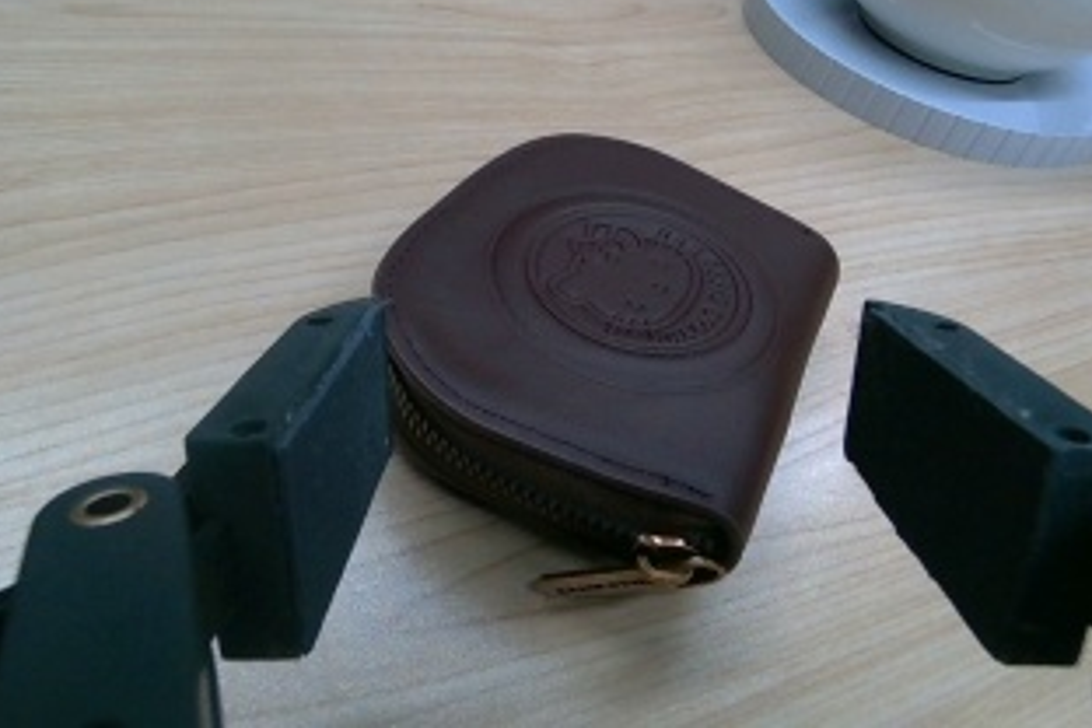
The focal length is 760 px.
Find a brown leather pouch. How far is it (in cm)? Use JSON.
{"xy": [607, 292], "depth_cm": 15.7}
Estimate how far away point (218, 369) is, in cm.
16.3
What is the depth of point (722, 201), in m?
0.190
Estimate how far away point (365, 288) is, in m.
0.186
